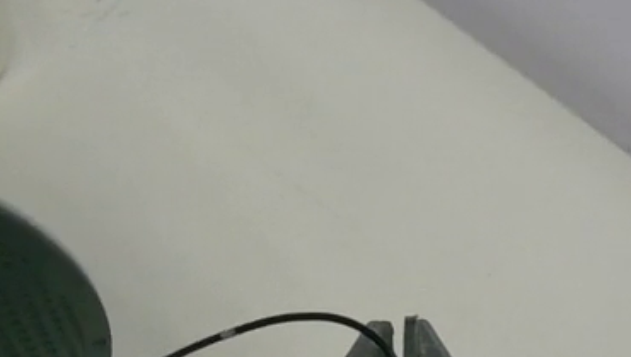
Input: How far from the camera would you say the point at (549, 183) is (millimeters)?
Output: 567 mm
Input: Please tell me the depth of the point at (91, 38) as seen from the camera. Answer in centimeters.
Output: 50.9 cm
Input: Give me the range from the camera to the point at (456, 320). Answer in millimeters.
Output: 459 mm
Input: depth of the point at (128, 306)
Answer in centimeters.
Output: 40.0 cm
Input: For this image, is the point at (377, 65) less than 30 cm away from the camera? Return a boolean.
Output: false
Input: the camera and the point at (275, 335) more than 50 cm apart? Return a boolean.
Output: false
